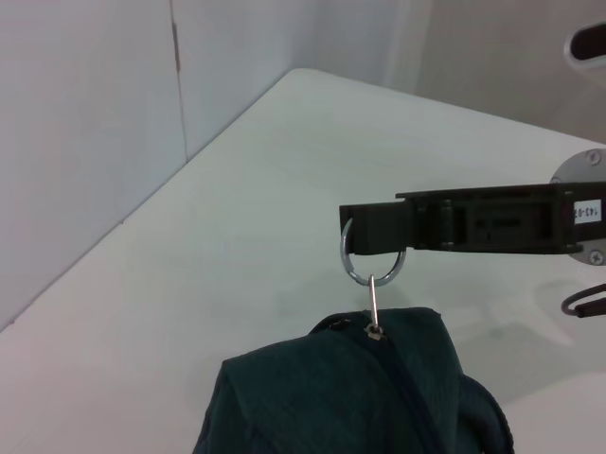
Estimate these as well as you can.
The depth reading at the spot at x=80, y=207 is 47 cm.
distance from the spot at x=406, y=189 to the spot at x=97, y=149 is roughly 31 cm
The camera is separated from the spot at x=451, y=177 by 63 cm.
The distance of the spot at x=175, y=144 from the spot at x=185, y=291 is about 17 cm.
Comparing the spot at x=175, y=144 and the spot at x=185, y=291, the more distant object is the spot at x=175, y=144.
